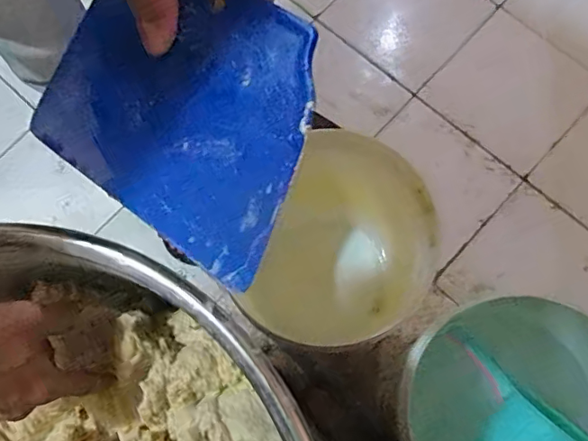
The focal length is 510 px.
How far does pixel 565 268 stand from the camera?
103.9 centimetres

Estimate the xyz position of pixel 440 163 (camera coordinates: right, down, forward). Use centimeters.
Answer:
(33.2, -12.5, 118.2)

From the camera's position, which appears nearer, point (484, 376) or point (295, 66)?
point (295, 66)

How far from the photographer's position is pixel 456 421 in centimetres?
75.2

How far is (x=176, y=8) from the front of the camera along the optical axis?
26.5cm

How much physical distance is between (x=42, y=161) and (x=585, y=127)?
1287 mm

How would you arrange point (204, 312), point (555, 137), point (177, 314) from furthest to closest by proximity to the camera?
point (555, 137) → point (177, 314) → point (204, 312)

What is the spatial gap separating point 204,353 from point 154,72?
28.6cm

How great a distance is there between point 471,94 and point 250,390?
1.042m

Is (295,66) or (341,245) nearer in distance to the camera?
(295,66)

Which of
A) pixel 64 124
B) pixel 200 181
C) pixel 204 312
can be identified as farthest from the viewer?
pixel 204 312

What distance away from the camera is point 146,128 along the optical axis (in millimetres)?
282

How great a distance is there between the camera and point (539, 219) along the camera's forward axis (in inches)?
42.99

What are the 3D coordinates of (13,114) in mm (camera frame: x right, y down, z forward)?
(-694, -259, 1277)

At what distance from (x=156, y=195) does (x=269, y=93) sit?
0.085 m

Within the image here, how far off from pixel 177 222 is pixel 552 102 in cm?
118.2

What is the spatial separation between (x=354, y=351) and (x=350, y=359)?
18 mm

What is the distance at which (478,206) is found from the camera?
112.3cm

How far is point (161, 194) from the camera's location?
28.1 cm

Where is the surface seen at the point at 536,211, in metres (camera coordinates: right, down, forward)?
(0.510, -0.016, 1.092)

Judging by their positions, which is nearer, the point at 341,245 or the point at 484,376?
the point at 484,376

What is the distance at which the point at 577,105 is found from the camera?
1.207 meters

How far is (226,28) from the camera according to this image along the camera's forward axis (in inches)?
10.27
